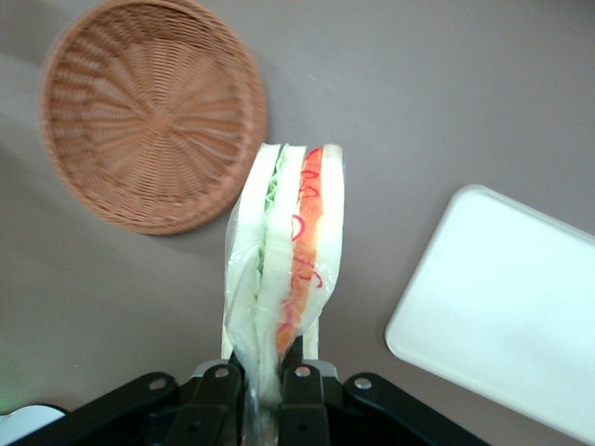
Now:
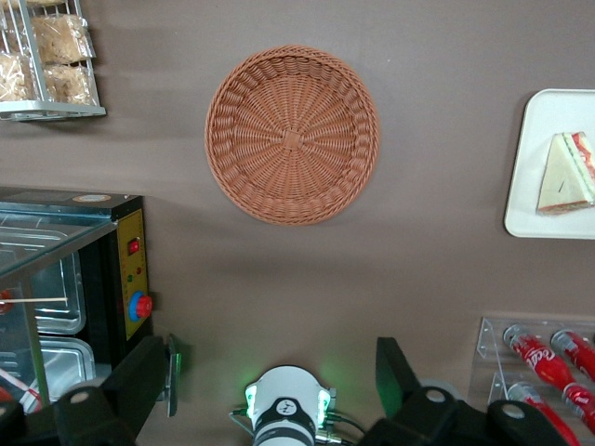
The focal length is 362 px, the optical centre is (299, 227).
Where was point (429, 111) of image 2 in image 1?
hidden
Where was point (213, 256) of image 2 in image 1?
[16, 228]
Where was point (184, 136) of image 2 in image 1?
[36, 63]
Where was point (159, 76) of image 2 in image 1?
out of view
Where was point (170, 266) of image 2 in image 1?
out of view
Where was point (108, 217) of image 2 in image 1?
out of view
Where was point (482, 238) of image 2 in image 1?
[355, 340]
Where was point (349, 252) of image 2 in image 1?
[186, 291]
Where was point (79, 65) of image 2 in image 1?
out of view
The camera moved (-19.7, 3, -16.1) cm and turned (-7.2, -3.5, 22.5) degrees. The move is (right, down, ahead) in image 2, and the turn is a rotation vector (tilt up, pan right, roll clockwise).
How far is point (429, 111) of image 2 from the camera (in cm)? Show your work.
Same point in image 1: hidden, so can't triangulate
Estimated depth ~ 63.6 cm
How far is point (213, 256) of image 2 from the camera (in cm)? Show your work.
Same point in image 1: (16, 228)
Lens distortion: small
With the camera's turn undone = (16, 228) rotated by (7.2, 3.5, -22.5) degrees = (64, 283)
Shift in x = 64 - 213 = -149 px
Pixels from centre = 64 - 299 = -235 px
Depth = (focal length * move right - pixels from centre * move ahead) / shift = (362 * (-19.7) - (-235) * (-16.1)) / (-149) = (-7131.4 - 3783.5) / (-149) = -10914.9 / (-149) = 73.3 cm
